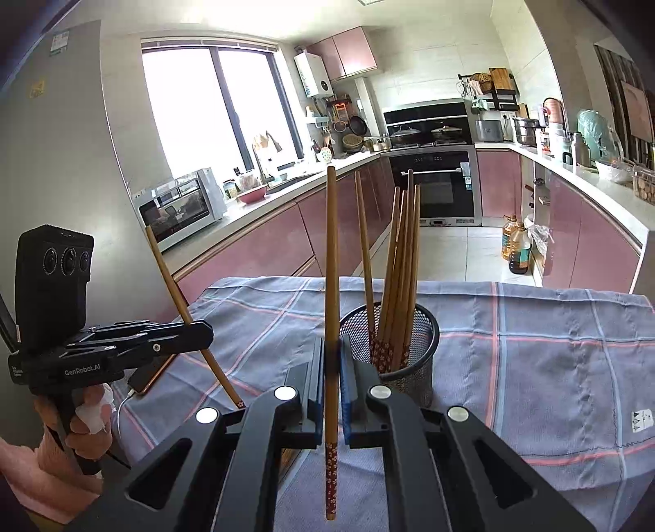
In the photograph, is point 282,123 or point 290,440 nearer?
point 290,440

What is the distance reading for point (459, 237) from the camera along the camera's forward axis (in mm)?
1987

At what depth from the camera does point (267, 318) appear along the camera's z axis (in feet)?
1.404

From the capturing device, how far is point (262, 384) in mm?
301

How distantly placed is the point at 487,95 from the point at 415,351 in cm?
281.7

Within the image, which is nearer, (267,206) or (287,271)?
(267,206)

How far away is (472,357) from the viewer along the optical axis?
24.1 cm

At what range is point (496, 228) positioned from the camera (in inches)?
75.57

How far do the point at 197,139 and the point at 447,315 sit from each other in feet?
5.789

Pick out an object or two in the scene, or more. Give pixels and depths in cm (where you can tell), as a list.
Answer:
- mesh cup (414, 368)
- phone (147, 379): 34.6 cm
- tilted chopstick (168, 276)

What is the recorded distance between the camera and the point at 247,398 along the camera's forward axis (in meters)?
0.285

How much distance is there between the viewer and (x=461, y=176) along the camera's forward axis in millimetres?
1860

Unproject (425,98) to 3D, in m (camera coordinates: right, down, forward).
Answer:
(1.028, -1.959, 1.980)

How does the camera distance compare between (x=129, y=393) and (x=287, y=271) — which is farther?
(x=287, y=271)

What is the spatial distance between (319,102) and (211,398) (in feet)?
9.082

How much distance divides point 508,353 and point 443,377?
0.083 metres

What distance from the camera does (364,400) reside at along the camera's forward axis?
79mm

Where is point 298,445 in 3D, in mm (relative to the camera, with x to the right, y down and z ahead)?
(-10, 51, 67)
